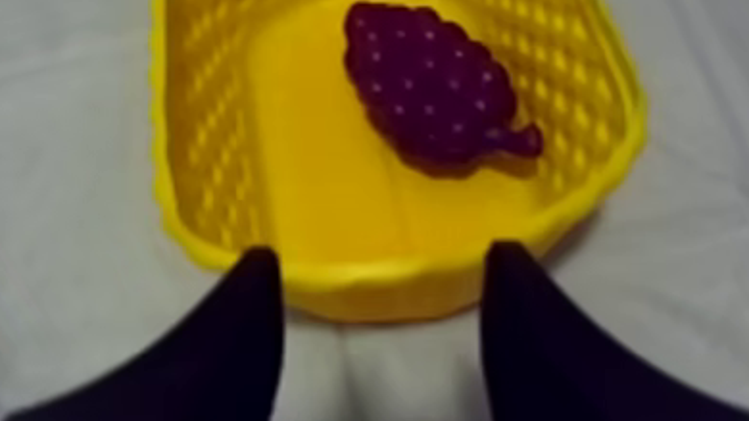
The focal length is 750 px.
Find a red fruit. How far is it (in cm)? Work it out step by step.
Position in the image: (433, 81)
Opposite edges: (390, 136), (481, 45)
Apparent size = sqrt((481 - 390)^2 + (136 - 45)^2) = 129 px
Real size ≈ 6.1 cm
Distance = focal length * real size / apparent size = 750 * 6.1 / 129 = 35.5 cm
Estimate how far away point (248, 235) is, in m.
0.319
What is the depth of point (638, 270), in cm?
33.5
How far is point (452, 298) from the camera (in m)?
0.292
